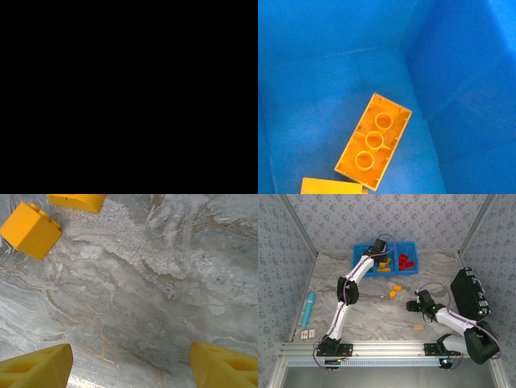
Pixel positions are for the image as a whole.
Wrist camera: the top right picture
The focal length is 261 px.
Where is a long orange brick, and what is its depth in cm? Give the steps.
Location: (374, 141)
Edge pixels: (354, 180), (393, 102)
Size in pixels = sqrt((393 - 354)^2 + (180 - 102)^2) = 87 px
Physical size ≈ 6.1 cm
Distance = focal length * physical size / size in pixels = 261 * 6.1 / 87 = 18.3 cm
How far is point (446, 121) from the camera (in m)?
0.175
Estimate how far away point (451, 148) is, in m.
0.176
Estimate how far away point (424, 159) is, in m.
0.201
